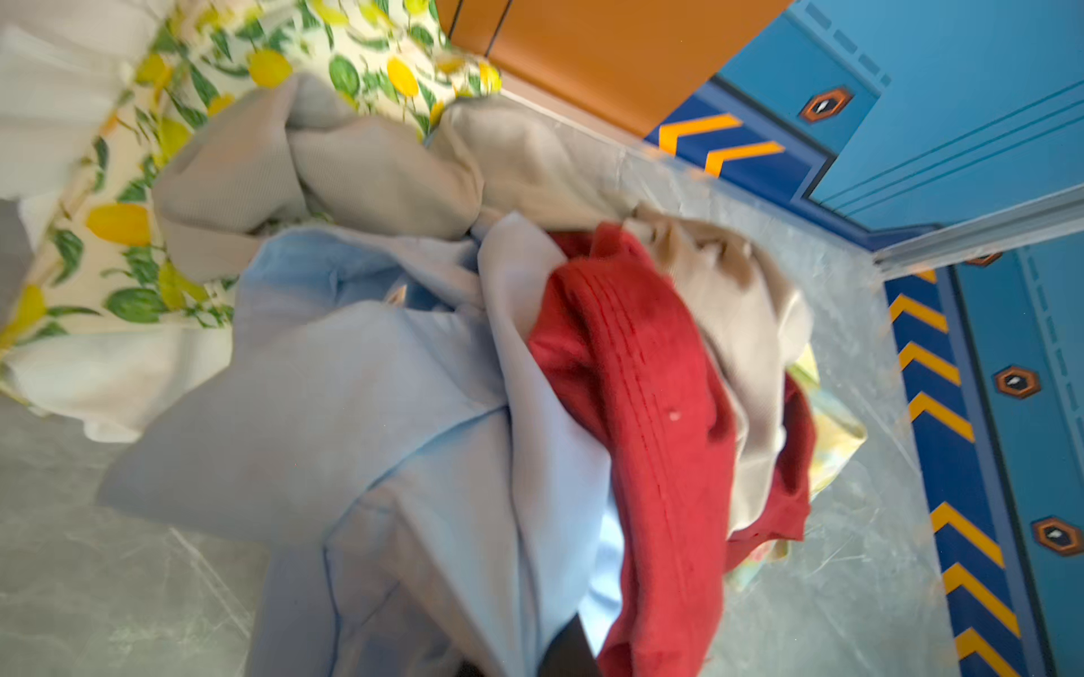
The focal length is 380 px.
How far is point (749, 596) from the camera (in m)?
0.365
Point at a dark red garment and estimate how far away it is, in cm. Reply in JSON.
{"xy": [792, 495], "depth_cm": 22.9}
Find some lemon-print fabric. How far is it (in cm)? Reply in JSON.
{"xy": [107, 283], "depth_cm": 16.3}
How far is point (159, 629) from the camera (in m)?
0.179
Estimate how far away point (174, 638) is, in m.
0.181
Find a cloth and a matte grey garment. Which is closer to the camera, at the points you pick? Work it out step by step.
Cloth: pixel (615, 344), depth ≈ 10.2 cm
Matte grey garment: pixel (288, 156), depth ≈ 17.5 cm
Depths: 10.2 < 17.5
Answer: cloth
